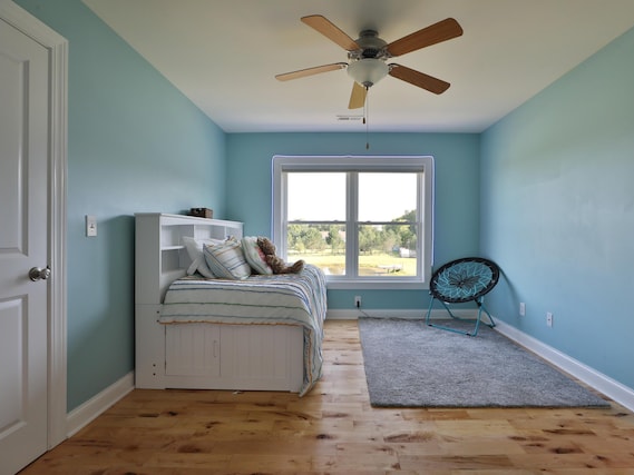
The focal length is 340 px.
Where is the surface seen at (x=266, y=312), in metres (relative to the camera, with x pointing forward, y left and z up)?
(2.32, 0.33, -0.50)

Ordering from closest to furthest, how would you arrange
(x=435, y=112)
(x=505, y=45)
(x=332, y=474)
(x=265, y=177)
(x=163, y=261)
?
1. (x=332, y=474)
2. (x=505, y=45)
3. (x=163, y=261)
4. (x=435, y=112)
5. (x=265, y=177)

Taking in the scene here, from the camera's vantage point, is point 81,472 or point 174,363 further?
point 174,363

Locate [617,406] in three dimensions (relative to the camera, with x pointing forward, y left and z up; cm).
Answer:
(209, -190, -107)

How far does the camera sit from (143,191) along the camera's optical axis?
8.47 ft

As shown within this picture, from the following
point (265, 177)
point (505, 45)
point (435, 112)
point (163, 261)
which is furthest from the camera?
point (265, 177)

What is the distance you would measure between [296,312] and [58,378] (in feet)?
4.27

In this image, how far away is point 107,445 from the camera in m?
1.78

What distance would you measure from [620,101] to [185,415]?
3.38 meters

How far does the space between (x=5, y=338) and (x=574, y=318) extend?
3.52 meters

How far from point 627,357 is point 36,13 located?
3.79 meters

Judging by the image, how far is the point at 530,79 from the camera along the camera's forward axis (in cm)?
279

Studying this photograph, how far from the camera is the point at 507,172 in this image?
367 cm

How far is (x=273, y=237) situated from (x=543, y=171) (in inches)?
120

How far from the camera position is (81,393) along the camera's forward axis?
6.48ft

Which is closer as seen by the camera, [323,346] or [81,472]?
[81,472]

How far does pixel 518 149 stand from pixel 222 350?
3.37 metres

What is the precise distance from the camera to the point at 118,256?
7.57ft

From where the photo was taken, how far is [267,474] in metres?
1.55

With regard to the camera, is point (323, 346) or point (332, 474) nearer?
point (332, 474)

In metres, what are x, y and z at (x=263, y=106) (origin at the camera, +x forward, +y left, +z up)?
(3.48, 0.53, 1.33)

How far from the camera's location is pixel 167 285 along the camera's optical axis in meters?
2.52

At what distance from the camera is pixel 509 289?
11.9 ft
